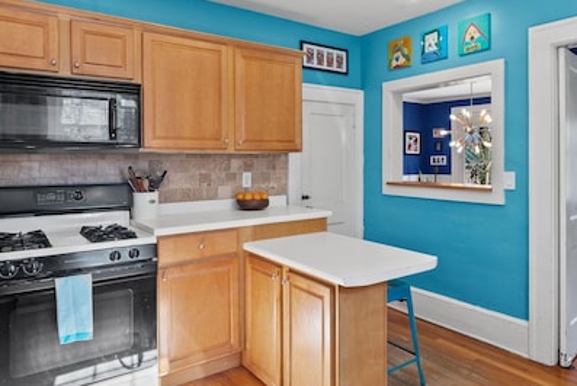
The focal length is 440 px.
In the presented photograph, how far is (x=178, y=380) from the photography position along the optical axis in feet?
9.25

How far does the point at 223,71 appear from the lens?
10.2 feet

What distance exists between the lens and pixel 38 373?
7.64ft

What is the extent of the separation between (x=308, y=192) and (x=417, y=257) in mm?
1952

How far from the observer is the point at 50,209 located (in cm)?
282

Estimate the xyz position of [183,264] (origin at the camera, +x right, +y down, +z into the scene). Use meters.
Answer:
(-0.60, 0.41, 2.72)

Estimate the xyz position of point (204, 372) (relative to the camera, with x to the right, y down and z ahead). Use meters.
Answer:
(-0.51, 1.10, 2.90)

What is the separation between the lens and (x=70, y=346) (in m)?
2.38

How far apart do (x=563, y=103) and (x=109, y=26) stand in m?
2.88

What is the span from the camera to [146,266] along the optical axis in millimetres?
2545

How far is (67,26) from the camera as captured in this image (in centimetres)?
259

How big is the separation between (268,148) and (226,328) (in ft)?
4.26

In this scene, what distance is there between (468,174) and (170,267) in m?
3.24

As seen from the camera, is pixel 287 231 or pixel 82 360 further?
pixel 287 231

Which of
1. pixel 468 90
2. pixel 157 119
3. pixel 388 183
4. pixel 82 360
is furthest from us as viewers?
pixel 468 90

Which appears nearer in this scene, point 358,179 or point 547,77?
point 547,77

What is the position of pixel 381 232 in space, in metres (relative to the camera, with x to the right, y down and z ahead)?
(0.90, 0.37, 4.21)

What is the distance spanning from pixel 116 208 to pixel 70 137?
59cm

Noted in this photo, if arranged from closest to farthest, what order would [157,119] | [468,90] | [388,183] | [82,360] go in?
[82,360]
[157,119]
[388,183]
[468,90]

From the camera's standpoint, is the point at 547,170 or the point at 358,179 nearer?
the point at 547,170

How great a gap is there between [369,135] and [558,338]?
7.49 feet

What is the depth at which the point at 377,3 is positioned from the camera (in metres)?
3.36

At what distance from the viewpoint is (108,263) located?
2.44 m
